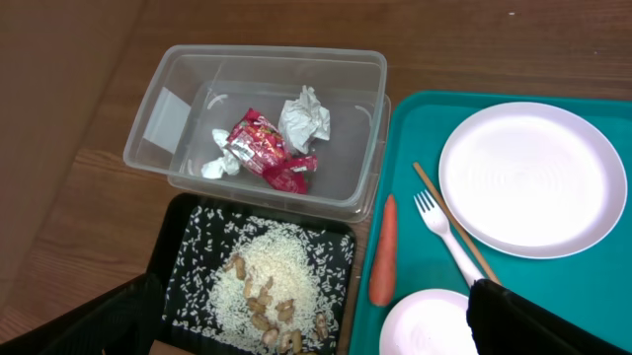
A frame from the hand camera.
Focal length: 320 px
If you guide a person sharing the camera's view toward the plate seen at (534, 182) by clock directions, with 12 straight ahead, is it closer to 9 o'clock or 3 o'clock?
3 o'clock

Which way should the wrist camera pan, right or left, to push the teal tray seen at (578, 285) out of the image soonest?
left

